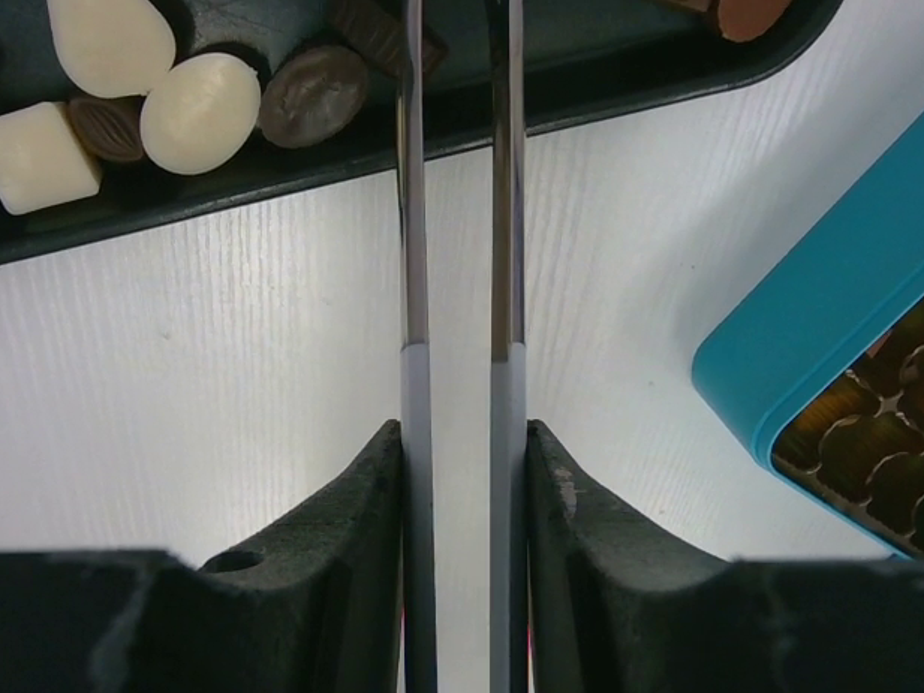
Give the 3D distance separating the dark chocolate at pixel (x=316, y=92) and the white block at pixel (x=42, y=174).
8.3 cm

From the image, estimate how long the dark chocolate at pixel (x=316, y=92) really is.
3.6 cm

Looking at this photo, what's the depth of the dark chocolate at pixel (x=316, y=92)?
18.7 cm

